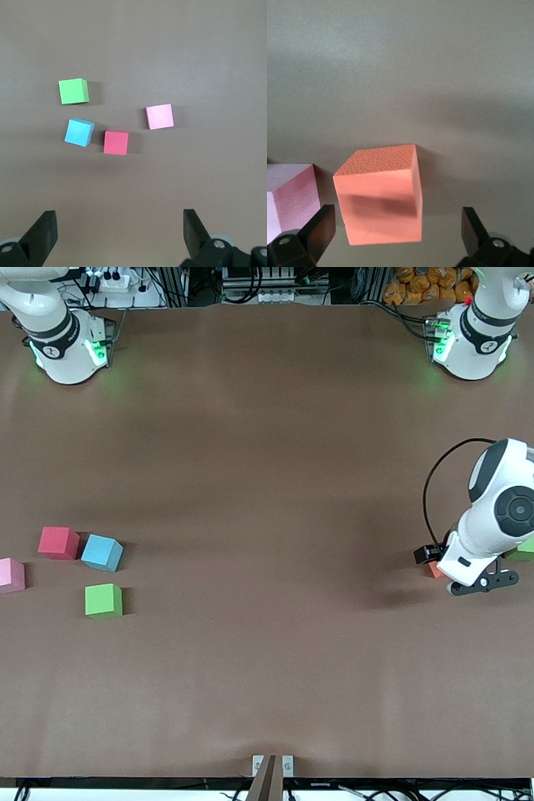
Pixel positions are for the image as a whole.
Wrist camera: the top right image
Compared with the jaws, is the orange block at column 380, row 194 on the left or the right?
(A) left (B) right
Answer: (A) left
Report the orange block at column 380, row 194's offset above or below the gripper's aim line in the gripper's frame.
Answer: Up: 2 centimetres.
